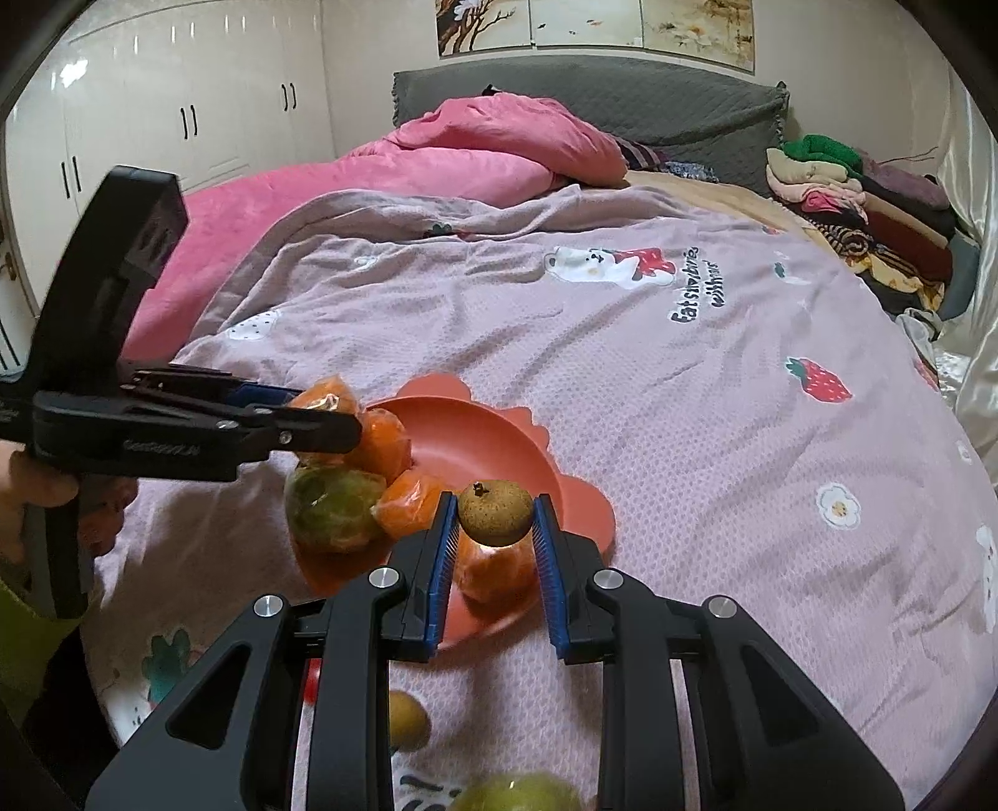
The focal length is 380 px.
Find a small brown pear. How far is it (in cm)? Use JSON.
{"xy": [498, 512], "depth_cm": 11.0}
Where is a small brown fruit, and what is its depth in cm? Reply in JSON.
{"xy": [406, 721], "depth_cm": 10.6}
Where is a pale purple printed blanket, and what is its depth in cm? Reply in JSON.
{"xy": [687, 406], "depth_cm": 22.6}
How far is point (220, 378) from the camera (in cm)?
16.2
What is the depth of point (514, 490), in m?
0.115
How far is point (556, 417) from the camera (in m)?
0.229
